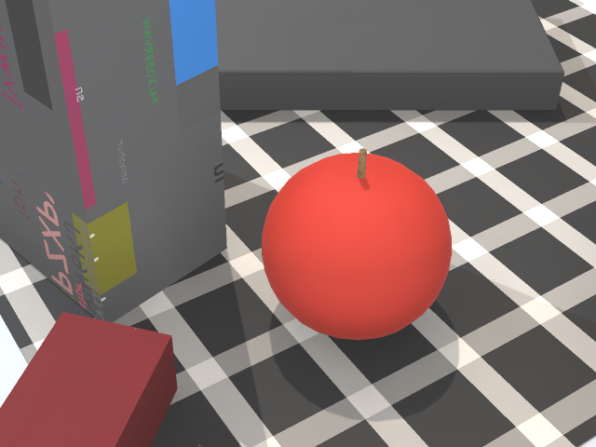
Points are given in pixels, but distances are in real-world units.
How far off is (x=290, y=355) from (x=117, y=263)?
0.217ft

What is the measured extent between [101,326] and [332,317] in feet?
0.237

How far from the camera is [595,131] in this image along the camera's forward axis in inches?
16.41

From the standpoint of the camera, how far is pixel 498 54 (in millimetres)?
425

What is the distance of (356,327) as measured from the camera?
0.957 feet

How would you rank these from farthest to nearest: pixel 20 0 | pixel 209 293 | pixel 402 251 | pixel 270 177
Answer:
pixel 270 177
pixel 209 293
pixel 402 251
pixel 20 0

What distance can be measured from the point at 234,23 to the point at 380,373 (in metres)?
0.210

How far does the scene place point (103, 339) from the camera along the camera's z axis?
0.925ft

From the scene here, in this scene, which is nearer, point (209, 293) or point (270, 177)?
point (209, 293)

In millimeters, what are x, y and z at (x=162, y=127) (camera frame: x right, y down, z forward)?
(-43, -31, 294)

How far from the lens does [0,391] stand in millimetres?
300

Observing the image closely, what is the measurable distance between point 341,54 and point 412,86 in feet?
0.118

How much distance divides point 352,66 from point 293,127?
0.038 meters

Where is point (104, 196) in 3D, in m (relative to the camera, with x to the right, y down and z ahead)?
(-0.061, -0.008, 0.289)

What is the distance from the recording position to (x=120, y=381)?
0.884 feet

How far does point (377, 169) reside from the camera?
0.295 metres

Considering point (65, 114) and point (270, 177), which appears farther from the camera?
point (270, 177)

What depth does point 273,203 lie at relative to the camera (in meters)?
0.305

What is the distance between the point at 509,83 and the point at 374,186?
0.158 m

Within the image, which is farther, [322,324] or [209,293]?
[209,293]

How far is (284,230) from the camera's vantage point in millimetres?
291

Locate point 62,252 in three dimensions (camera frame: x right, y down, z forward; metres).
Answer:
(-0.081, 0.010, 0.316)

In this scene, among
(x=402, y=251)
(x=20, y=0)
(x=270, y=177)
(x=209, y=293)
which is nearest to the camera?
(x=20, y=0)
